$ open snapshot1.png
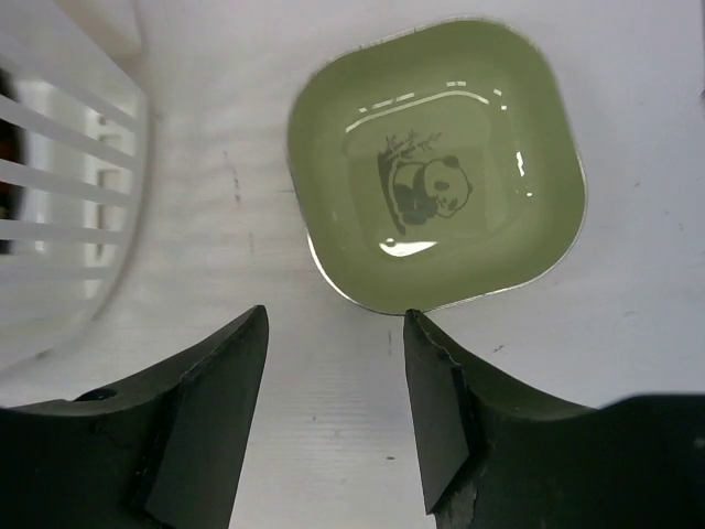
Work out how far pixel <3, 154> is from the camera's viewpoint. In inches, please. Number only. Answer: 9.3
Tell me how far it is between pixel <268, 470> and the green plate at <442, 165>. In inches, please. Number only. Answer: 8.4
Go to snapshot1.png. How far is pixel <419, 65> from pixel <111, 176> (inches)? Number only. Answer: 7.9
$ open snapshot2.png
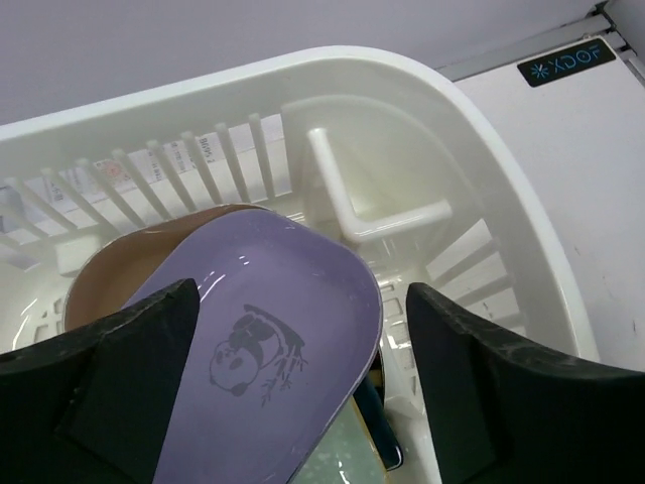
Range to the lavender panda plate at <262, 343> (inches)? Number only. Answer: 8.1
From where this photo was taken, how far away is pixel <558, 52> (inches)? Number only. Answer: 17.4
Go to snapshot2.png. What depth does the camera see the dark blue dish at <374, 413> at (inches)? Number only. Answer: 9.6
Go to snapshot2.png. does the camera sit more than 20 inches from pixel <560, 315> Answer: no
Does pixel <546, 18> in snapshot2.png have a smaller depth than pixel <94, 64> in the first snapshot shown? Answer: no
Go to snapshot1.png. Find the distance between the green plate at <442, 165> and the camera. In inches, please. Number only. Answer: 10.0
